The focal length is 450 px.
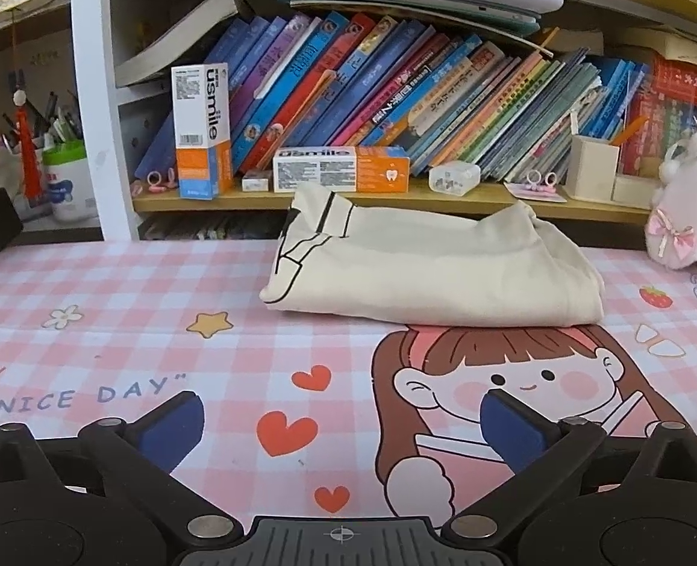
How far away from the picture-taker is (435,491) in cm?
20.4

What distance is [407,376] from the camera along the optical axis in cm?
28.4

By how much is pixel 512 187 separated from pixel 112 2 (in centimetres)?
52.7

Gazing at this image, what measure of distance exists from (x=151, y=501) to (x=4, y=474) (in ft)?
0.128

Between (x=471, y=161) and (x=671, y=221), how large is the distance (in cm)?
25.1

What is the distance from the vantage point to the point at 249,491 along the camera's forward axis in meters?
0.204

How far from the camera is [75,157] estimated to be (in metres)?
0.494

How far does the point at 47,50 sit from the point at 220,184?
1.568 ft

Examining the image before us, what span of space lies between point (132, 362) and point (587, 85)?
567 millimetres

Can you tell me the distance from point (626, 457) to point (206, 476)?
7.68 inches

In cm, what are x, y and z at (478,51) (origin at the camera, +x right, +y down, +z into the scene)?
(15.5, -27.7, 47.8)

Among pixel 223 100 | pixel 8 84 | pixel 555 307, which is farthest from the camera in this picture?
pixel 8 84

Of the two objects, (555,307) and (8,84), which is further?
(8,84)

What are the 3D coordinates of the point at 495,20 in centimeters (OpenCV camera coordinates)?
(15.2, -27.2, 39.7)

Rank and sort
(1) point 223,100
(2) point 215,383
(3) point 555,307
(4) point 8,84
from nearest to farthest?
(2) point 215,383, (3) point 555,307, (1) point 223,100, (4) point 8,84

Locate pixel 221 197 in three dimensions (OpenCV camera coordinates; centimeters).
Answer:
(-13.8, -9.3, 47.5)

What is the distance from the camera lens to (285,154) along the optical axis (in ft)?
1.570

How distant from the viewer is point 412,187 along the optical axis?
501 mm

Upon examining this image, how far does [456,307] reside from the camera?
0.318m

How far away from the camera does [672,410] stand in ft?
0.788

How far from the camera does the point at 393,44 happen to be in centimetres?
46.2

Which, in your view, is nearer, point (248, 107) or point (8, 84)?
point (248, 107)

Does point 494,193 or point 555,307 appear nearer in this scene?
point 555,307
